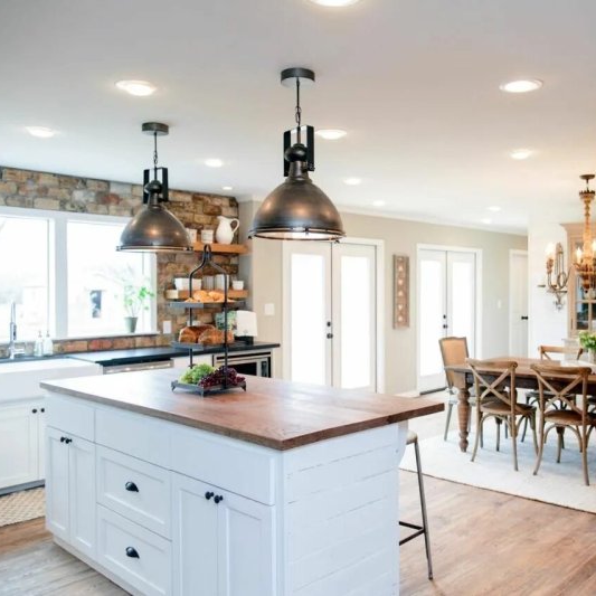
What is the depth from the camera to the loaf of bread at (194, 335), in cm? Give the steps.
Edges: (179, 331), (215, 329)
Actual size parallel to the image plane: about 21.9 cm
Apparent size = sqrt((215 - 179)^2 + (331 - 329)^2) = 36 px
Focal length: about 610 px
Depth = focal length * actual size / apparent size = 610 * 21.9 / 36 = 371.1 cm
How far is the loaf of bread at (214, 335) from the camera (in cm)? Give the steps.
Edges: (198, 337), (234, 338)
Actual size parallel to the image plane: about 20.1 cm
Apparent size = sqrt((234 - 198)^2 + (338 - 337)^2) = 36 px
Depth = focal length * actual size / apparent size = 610 * 20.1 / 36 = 340.6 cm
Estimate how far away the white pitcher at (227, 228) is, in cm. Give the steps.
Edges: (226, 216), (226, 244)
Actual size parallel to the image plane: about 27.7 cm
Apparent size = 244 - 216 = 28 px
Depth = focal length * actual size / apparent size = 610 * 27.7 / 28 = 603.5 cm
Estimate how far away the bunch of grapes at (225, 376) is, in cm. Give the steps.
Edges: (199, 383), (245, 382)
Actual size parallel to the image plane: about 23.4 cm
Apparent size = sqrt((245 - 199)^2 + (383 - 382)^2) = 46 px
Depth = focal length * actual size / apparent size = 610 * 23.4 / 46 = 310.3 cm
